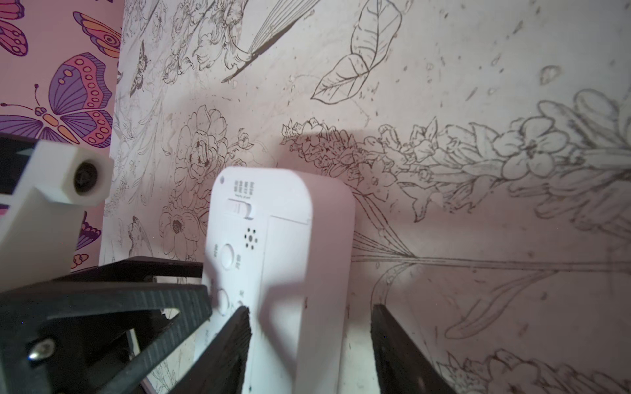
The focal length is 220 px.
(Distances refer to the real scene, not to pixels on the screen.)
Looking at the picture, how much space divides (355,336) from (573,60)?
0.14 m

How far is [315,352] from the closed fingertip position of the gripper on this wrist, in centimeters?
1.7

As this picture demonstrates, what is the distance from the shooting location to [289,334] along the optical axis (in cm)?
9.2

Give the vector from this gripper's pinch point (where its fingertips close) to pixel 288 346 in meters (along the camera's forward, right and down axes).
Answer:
(-0.003, -0.010, 0.009)

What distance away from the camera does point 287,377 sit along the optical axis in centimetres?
9.2

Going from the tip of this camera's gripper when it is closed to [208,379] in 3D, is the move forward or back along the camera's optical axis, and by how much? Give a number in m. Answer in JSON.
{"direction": "back", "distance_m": 0.034}

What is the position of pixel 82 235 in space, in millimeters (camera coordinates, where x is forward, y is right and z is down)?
(483, -496, 87)

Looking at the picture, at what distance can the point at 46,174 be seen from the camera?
11.9cm

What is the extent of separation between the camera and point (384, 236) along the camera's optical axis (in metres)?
0.12

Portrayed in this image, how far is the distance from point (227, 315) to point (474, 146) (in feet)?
0.46

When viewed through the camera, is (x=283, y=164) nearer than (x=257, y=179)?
No

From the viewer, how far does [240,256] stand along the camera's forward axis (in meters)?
0.11

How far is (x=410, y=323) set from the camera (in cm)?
10.7

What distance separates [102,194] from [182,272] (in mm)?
72

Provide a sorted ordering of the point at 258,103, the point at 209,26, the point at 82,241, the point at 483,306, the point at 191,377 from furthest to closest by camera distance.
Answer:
the point at 82,241 → the point at 209,26 → the point at 258,103 → the point at 483,306 → the point at 191,377

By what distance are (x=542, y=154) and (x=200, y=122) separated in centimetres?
26.3

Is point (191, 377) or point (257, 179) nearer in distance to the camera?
point (191, 377)

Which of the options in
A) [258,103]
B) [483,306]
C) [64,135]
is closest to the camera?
[483,306]

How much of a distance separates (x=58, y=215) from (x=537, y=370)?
0.795ft

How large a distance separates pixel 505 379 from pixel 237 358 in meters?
0.10

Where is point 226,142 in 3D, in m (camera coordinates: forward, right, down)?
(0.207, -0.077, -0.044)

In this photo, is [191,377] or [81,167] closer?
[191,377]

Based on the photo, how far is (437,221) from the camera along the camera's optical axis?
4.05 inches

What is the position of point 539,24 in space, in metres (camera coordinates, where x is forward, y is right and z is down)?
(0.086, 0.090, -0.061)

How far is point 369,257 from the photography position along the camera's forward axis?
0.395 ft

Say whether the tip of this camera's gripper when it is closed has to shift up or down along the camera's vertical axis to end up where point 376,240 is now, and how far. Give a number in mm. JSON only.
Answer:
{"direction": "up", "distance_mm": 27}

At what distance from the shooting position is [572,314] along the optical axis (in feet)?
0.25
